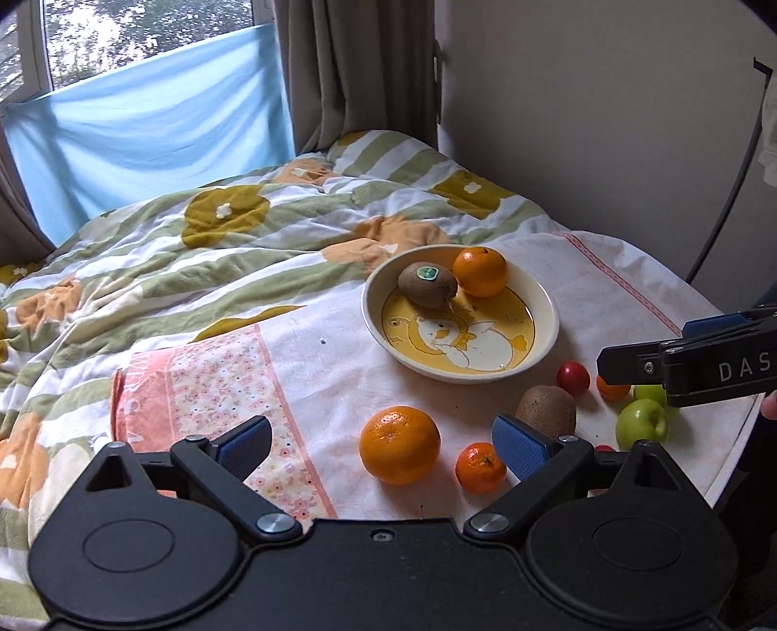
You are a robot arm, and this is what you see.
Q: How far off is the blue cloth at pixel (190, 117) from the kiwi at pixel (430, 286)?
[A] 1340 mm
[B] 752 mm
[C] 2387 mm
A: [A]
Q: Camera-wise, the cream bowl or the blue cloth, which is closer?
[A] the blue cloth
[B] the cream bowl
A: [B]
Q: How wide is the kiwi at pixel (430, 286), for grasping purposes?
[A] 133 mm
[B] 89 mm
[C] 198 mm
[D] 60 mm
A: [D]
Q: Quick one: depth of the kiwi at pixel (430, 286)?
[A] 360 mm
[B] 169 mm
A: [A]
